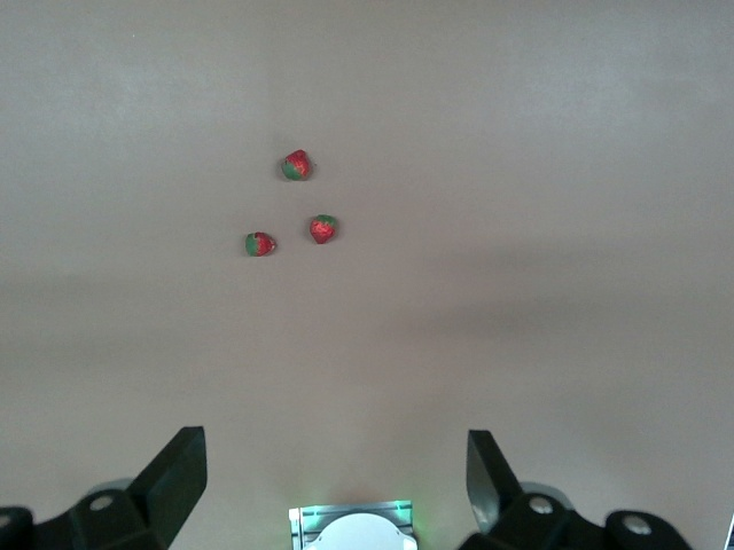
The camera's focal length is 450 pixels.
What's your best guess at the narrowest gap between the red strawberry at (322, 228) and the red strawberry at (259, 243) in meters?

Roughly 0.049m

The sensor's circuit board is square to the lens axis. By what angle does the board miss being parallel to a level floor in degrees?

Roughly 16°

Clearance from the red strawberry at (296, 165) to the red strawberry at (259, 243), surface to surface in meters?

Roughly 0.077m

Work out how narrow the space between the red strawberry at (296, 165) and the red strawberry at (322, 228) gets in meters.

Roughly 0.048m

